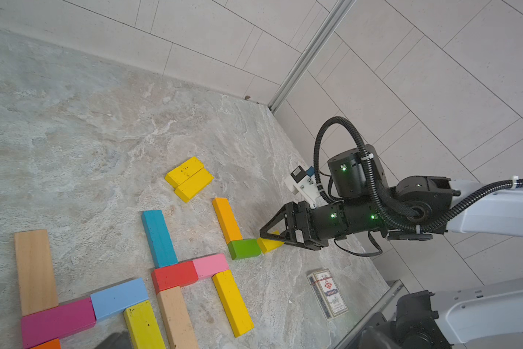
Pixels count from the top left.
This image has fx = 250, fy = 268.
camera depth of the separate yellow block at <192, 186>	461 millimeters
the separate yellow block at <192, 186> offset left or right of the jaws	Left: 103 millimeters
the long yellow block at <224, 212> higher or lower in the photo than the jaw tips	Higher
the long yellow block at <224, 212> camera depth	472 millimeters
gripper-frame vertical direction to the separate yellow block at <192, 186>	Down
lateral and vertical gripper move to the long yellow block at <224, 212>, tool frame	Left: 44 millimeters, down: 146 millimeters
